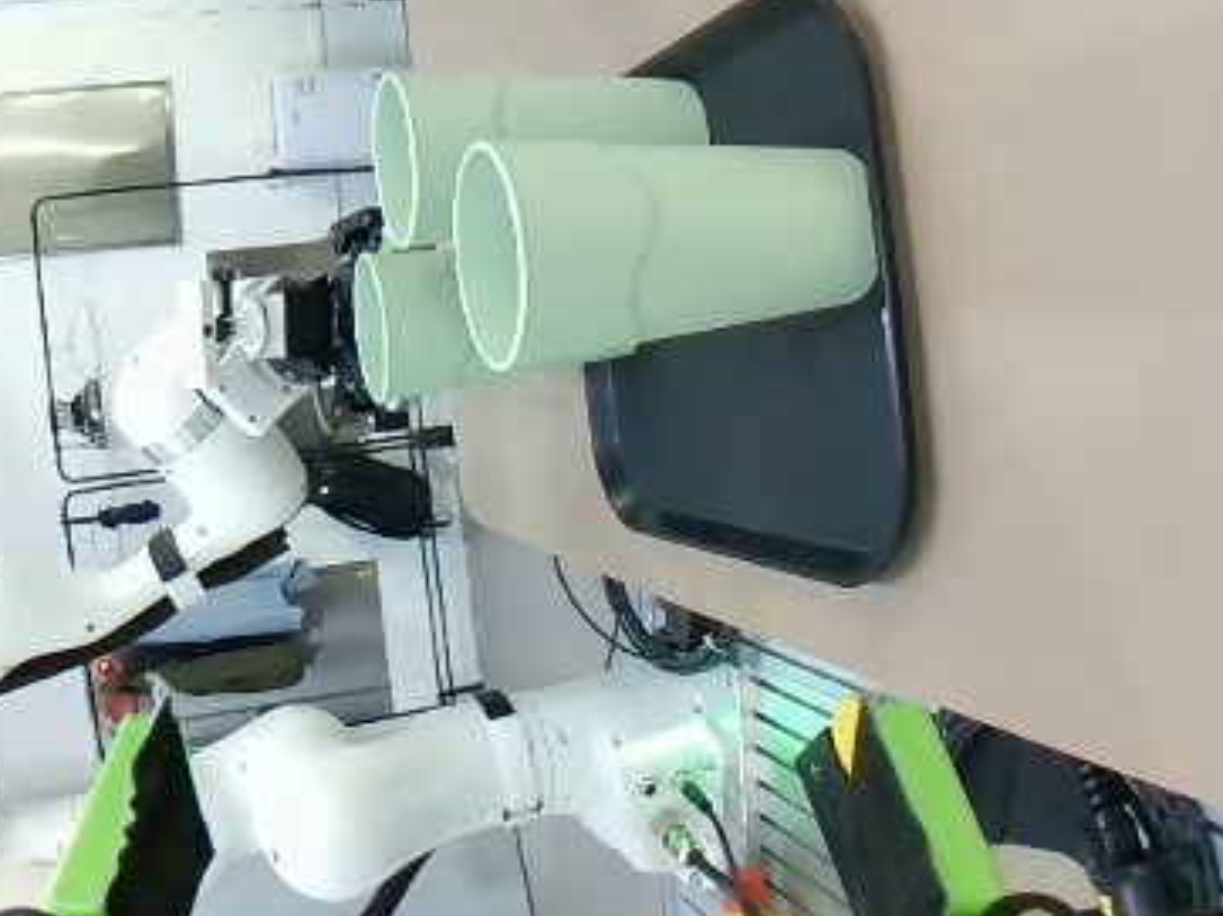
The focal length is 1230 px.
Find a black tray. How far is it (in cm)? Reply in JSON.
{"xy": [748, 444], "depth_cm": 61.1}
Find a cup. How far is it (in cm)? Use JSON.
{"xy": [599, 251], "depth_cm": 42.9}
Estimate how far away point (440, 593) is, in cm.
451.2
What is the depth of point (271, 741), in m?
0.941
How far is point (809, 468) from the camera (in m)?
0.557
